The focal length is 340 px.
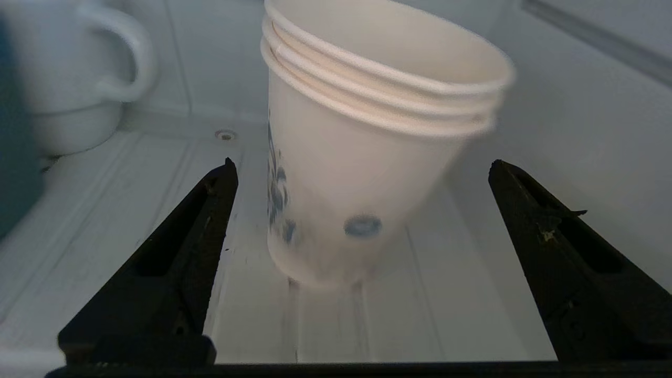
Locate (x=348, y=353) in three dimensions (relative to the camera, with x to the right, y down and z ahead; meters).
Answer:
(0.004, 0.066, 0.139)

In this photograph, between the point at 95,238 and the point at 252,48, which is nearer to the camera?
the point at 95,238

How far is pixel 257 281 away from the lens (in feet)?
0.500

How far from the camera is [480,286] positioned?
0.583ft

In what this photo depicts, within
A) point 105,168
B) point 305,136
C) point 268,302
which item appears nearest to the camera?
point 305,136

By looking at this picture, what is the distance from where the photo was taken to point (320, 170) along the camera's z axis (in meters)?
0.112

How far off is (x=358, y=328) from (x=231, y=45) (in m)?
0.175

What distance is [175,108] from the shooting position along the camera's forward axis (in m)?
0.222

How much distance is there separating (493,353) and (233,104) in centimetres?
20.6

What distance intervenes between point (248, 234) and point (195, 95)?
0.109 m

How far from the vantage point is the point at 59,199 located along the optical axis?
0.158 metres

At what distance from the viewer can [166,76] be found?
8.36 inches

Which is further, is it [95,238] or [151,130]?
[151,130]

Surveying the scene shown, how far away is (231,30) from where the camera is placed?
0.203 meters

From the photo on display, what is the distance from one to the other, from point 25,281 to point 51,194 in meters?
0.046

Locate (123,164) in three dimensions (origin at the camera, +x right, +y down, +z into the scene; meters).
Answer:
(-0.116, -0.013, 0.186)

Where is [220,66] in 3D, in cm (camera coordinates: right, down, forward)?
(-7.3, -7.6, 21.5)

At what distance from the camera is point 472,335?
15.8 cm

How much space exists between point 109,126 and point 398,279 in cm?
18.0

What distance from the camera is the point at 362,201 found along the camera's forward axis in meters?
0.118

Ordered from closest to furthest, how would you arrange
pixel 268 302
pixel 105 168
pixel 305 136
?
1. pixel 305 136
2. pixel 268 302
3. pixel 105 168

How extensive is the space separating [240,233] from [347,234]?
6.5cm
